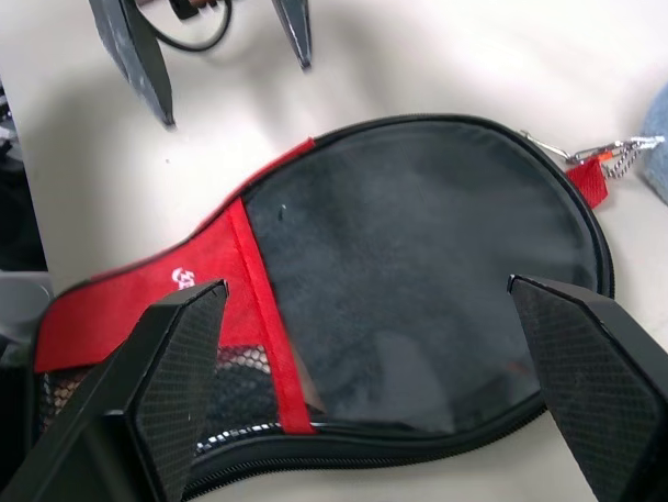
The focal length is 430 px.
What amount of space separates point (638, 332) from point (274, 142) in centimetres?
23.0

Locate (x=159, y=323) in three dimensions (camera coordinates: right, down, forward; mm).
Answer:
(-30, 12, 74)

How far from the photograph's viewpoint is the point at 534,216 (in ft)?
0.679

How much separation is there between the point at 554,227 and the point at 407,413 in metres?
0.109

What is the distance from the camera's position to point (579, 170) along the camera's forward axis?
23.0 centimetres

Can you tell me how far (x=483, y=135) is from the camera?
21.8cm

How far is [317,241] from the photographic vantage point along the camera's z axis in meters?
0.216

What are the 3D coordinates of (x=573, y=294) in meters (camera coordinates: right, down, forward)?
(0.045, 0.008, 0.082)

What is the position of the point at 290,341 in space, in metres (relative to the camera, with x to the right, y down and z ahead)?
(-0.020, 0.041, 0.195)

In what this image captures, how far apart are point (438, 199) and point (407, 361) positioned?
0.270ft

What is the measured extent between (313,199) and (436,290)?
7.7cm

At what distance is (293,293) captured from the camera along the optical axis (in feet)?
0.675

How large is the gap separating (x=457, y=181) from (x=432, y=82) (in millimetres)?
97

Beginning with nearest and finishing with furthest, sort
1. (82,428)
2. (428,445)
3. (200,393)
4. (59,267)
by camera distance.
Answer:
(82,428)
(200,393)
(428,445)
(59,267)

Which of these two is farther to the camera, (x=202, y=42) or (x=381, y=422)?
(x=202, y=42)

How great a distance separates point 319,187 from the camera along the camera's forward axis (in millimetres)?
225

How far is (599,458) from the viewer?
0.072 metres

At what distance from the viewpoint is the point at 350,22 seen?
307mm

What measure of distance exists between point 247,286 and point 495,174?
0.133m

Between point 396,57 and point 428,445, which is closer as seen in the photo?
point 428,445

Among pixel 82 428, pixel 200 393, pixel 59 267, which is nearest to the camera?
pixel 82 428

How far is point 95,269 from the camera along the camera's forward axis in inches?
9.69

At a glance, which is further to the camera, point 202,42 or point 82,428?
point 202,42
